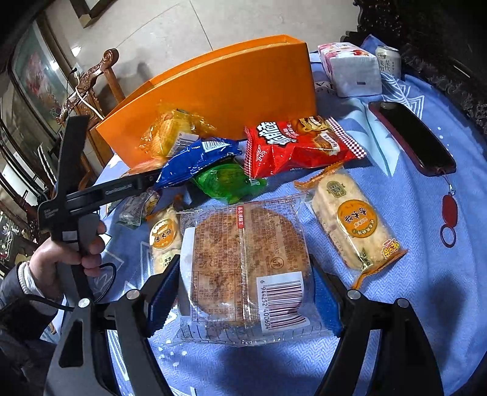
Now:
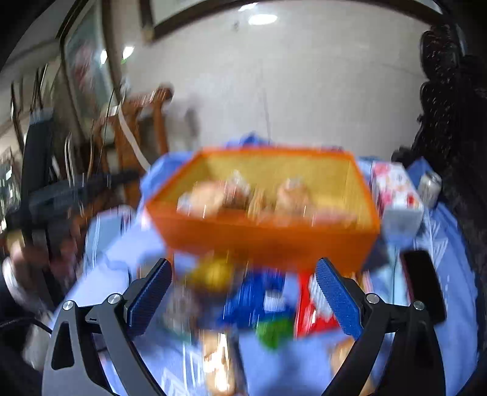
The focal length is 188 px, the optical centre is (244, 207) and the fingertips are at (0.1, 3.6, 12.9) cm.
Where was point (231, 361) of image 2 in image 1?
[178, 227]
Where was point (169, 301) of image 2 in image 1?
[126, 200]
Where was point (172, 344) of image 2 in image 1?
[129, 232]
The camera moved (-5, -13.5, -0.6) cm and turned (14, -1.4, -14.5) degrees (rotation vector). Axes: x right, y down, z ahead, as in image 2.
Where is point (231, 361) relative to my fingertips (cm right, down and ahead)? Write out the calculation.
In image 1: (178, 227)
Lens distortion: too large to triangulate
Estimated depth ≈ 16.7 cm
Right of the camera ≈ -1.5 cm
Down from the camera ≈ 18.1 cm
From the fingertips = (right, down, depth) - fingertips = (-1.5, 18.1, 16.7) - (0.1, 3.6, 12.9) = (-1.6, 14.5, 3.8) cm
If I closed now, would that point be between the fingertips? no
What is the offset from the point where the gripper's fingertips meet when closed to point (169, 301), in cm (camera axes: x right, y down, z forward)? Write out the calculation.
In image 1: (126, 200)
Lens distortion: too large to triangulate
Estimated depth ≈ 24.5 cm
Right of the camera ≈ -11.3 cm
Down from the camera ≈ 14.3 cm
From the fingertips = (right, down, depth) - fingertips = (-11.3, 14.3, 24.5) - (0.1, 3.6, 12.9) = (-11.4, 10.7, 11.6) cm
If I closed now, would that point be between the fingertips? no
